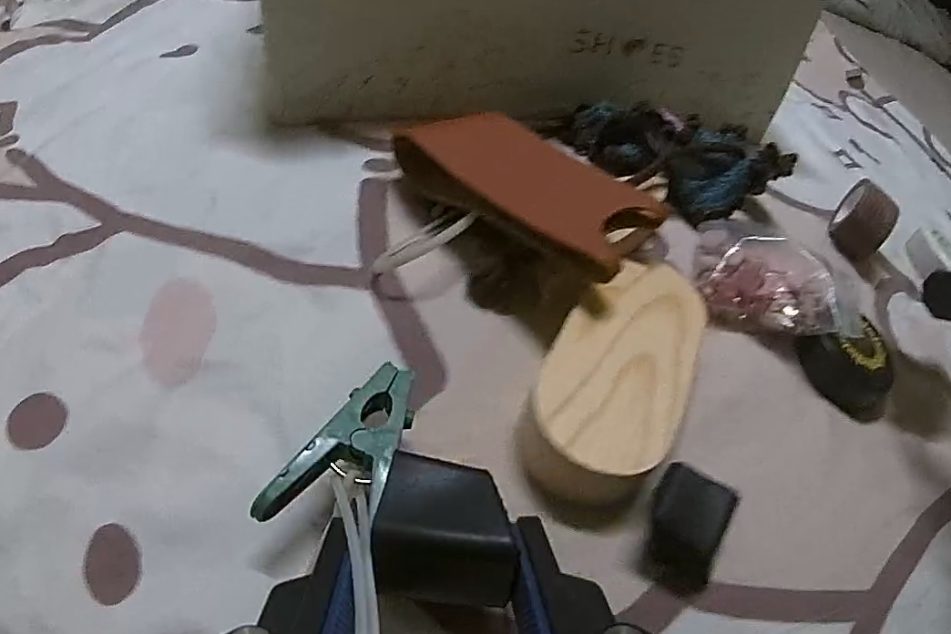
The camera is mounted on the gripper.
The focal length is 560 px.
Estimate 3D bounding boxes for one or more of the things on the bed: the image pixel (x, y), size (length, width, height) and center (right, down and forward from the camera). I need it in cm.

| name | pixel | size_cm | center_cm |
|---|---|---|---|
| wooden oval block | [610, 396] | [9.0, 4.3, 2.2] | [4.5, 1.8, 17.0] |

